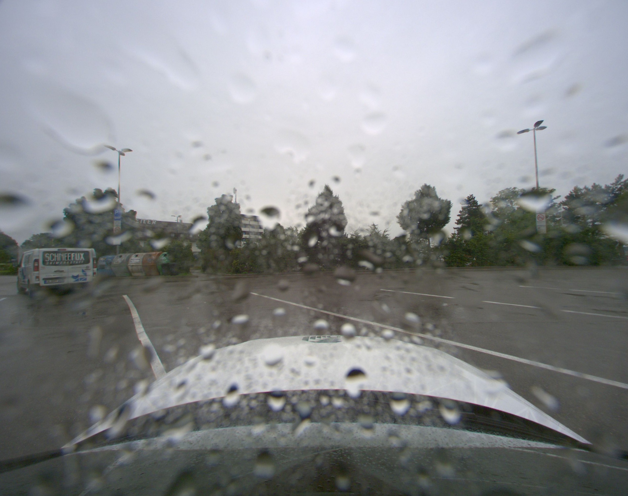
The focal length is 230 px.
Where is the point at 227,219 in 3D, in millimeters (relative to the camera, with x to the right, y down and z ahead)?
(-7946, -2365, 20594)

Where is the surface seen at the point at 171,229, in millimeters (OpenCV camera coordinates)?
(-41413, -4662, 66425)

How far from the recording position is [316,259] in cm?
1760

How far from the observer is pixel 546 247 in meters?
16.7

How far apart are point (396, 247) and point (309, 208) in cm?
709

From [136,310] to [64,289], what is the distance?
591cm

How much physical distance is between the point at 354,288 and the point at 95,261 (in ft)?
37.5

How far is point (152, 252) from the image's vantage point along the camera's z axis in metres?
19.6

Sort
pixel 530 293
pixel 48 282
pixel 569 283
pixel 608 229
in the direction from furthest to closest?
pixel 608 229 → pixel 48 282 → pixel 569 283 → pixel 530 293

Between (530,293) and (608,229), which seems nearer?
(530,293)

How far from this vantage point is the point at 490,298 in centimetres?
660

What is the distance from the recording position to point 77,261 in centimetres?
992

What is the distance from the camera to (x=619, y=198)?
17452 millimetres

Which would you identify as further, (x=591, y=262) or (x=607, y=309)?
(x=591, y=262)

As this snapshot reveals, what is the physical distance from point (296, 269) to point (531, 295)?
14.2 meters

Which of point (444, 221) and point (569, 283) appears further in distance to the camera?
point (444, 221)

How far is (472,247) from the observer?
56.0 ft

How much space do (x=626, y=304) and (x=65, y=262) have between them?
18.0 metres

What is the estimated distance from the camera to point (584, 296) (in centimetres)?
638

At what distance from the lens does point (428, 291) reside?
7972mm

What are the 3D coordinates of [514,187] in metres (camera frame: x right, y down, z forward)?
(37.00, -10.94, 44.28)

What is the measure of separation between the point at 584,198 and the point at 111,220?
57780mm

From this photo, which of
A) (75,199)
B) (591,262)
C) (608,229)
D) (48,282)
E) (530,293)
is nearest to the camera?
(530,293)
